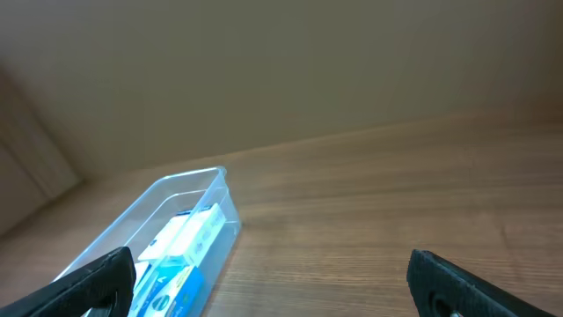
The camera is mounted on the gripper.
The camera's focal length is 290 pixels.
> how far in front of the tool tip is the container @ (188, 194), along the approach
The approach-axis offset between the TCP and the container @ (188, 194) is 31.3 cm.
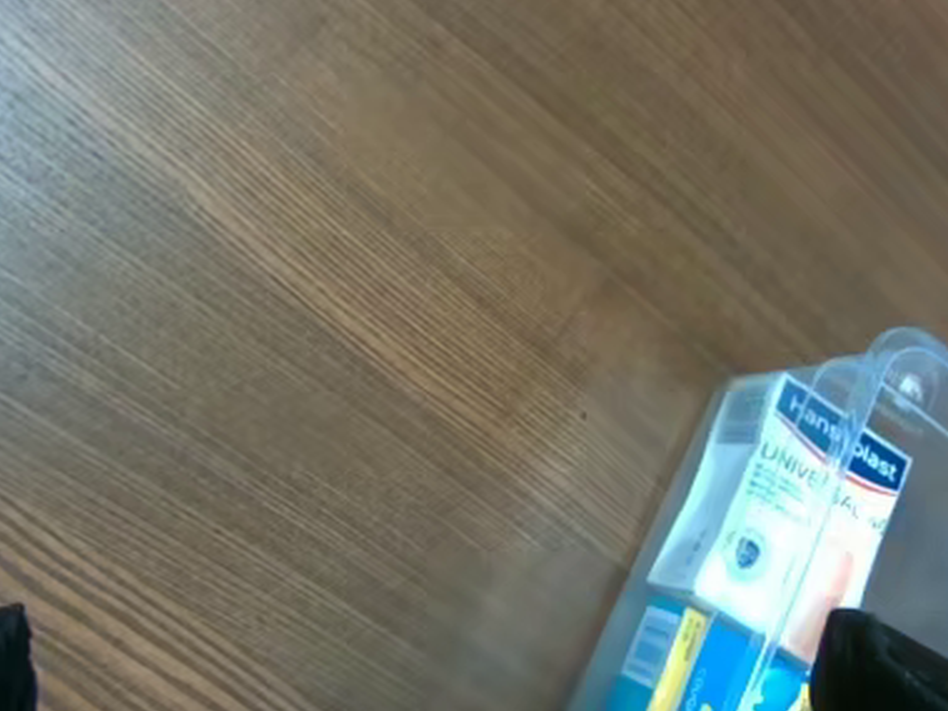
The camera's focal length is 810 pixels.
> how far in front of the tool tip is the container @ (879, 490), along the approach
The approach-axis offset between the TCP and the container @ (879, 490) is 22.4 cm.
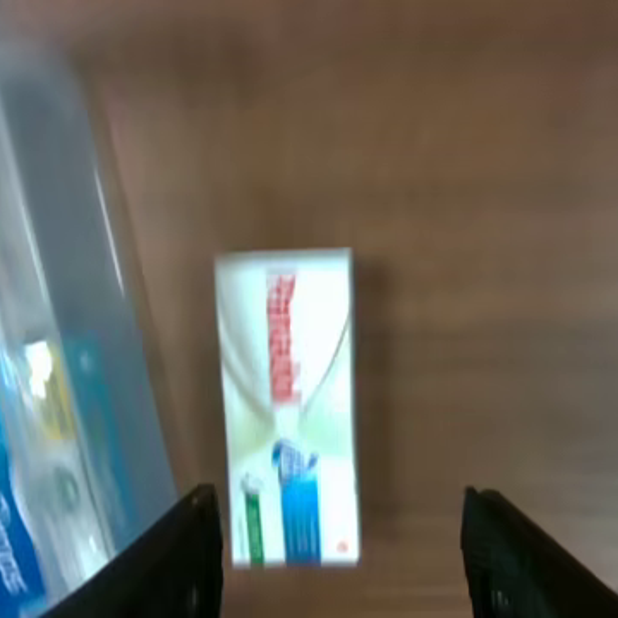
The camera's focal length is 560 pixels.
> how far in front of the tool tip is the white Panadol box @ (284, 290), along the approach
The approach-axis offset between the TCP and the white Panadol box @ (284, 290) is 11.4 cm.
